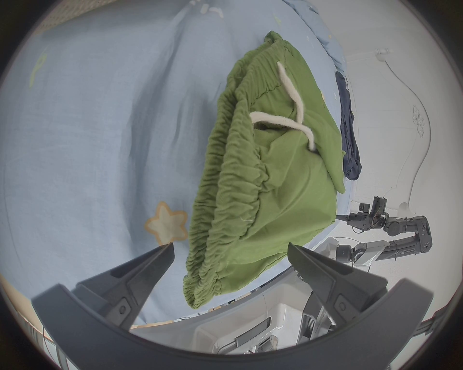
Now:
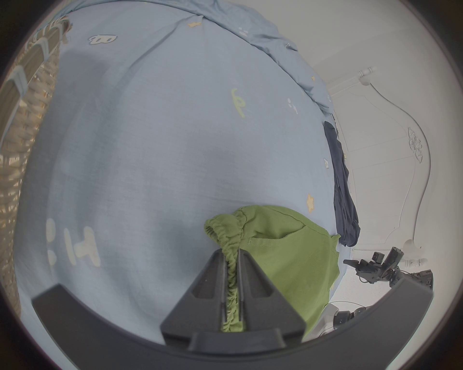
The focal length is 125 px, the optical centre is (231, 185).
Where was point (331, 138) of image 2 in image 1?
[341, 85]
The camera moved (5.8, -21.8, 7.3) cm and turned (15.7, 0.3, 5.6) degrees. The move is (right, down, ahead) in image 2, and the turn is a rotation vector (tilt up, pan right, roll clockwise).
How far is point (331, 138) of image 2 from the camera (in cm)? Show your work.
Same point in image 1: (341, 85)
Lens distortion: too large to triangulate
Depth ≈ 42.8 cm
